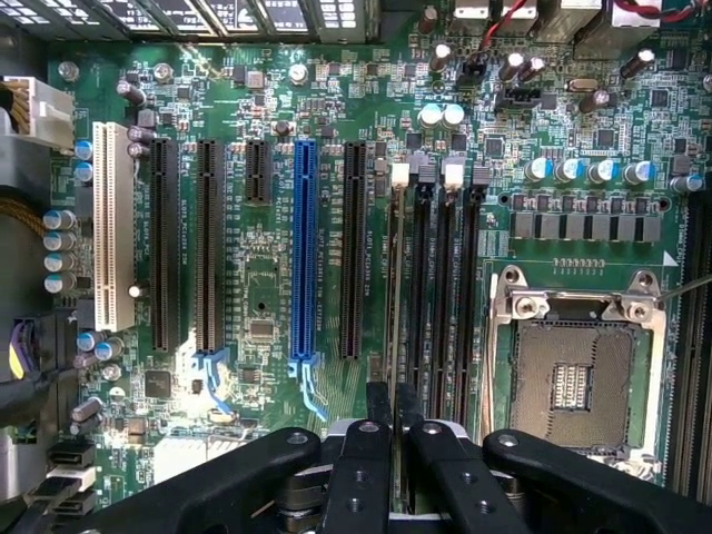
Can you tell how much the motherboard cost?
No, I can't tell its price.

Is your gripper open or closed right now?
Nearly closed

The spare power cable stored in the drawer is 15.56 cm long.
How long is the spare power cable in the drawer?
15.56 cm

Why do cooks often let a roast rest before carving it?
Resting helps the meat keep more of its juices when it is cut.

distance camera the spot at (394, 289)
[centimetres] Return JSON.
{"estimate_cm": 18.4}

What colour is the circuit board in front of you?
The circuit board is green.

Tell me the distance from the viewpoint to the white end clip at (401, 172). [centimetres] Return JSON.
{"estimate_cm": 16.6}

